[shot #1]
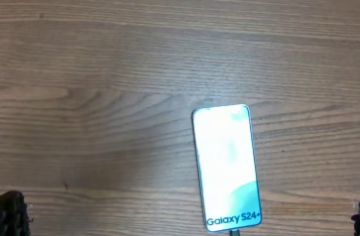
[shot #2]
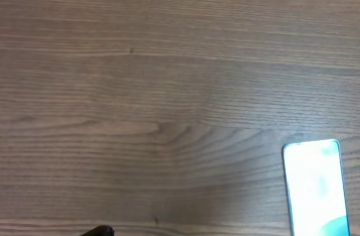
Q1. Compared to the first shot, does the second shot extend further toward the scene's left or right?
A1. left

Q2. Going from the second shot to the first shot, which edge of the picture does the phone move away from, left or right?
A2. right

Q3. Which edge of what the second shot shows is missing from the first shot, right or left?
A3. left

